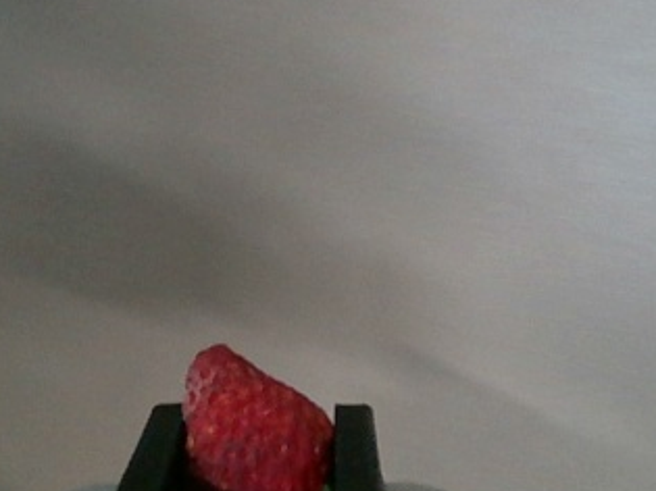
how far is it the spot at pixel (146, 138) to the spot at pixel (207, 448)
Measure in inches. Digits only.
4.5

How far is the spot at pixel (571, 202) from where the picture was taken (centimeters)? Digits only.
21.7

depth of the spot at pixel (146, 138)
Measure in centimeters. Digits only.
22.8

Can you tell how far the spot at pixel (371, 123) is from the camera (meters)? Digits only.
0.219

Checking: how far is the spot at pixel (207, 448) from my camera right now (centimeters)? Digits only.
13.9

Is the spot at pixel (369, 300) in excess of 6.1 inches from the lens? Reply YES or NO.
YES

